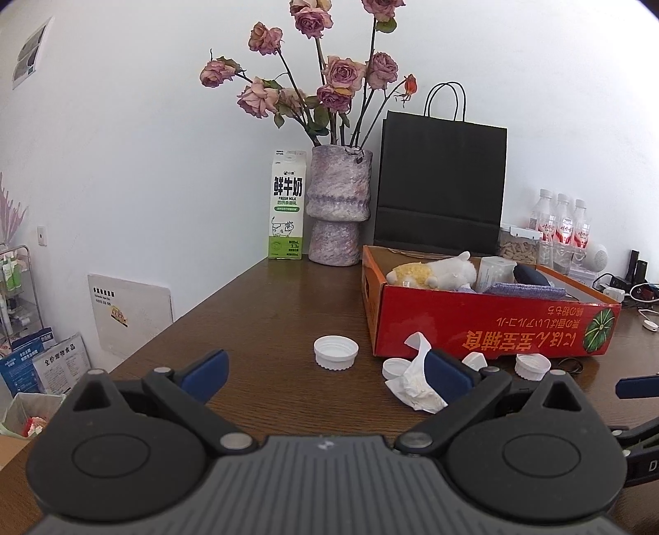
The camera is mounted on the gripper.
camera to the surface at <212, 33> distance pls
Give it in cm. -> 62.4 cm
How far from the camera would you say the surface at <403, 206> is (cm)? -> 57.7 cm
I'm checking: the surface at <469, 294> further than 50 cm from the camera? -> nope
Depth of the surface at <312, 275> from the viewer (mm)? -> 549 mm
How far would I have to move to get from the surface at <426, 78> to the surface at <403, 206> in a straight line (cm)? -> 34.1 cm
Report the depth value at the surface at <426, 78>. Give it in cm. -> 58.9 cm
